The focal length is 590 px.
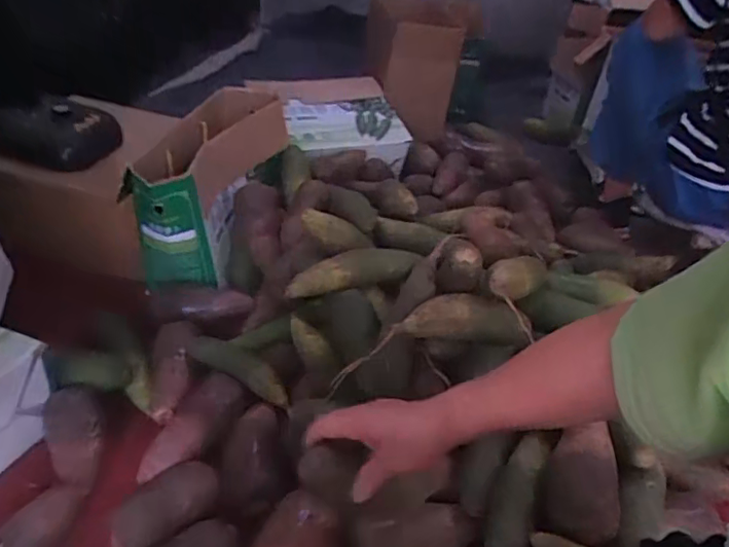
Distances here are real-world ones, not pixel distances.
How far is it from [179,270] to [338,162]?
450 millimetres

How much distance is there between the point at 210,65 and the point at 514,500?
1497 mm

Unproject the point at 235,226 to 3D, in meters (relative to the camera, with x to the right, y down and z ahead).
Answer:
(-0.236, -0.086, 1.086)

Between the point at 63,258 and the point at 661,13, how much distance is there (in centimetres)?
119.8

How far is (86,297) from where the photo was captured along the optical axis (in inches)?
46.72

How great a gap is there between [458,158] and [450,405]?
1.095m

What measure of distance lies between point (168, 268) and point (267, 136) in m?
0.344

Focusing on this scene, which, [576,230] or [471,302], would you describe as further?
[576,230]

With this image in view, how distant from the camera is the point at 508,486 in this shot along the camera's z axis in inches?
26.85

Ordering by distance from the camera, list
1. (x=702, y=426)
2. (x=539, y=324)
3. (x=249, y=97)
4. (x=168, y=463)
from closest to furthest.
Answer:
(x=702, y=426), (x=168, y=463), (x=539, y=324), (x=249, y=97)

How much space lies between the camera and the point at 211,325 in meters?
0.963

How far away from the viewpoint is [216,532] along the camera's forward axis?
64.5 centimetres

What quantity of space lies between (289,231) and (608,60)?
92.6 cm

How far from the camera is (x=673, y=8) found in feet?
3.534

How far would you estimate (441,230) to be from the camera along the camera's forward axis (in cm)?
99.9

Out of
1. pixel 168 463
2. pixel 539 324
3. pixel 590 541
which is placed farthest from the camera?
pixel 539 324

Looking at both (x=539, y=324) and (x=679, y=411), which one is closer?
(x=679, y=411)

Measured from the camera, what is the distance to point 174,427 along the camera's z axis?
777mm

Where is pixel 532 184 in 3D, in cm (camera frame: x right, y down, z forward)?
(41.6, -22.1, 148.3)

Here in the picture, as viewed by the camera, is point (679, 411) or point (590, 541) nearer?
point (679, 411)

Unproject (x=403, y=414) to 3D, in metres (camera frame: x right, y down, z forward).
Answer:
(0.034, 0.122, 0.514)

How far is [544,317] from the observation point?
0.877 m

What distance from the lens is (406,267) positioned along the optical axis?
0.846 meters
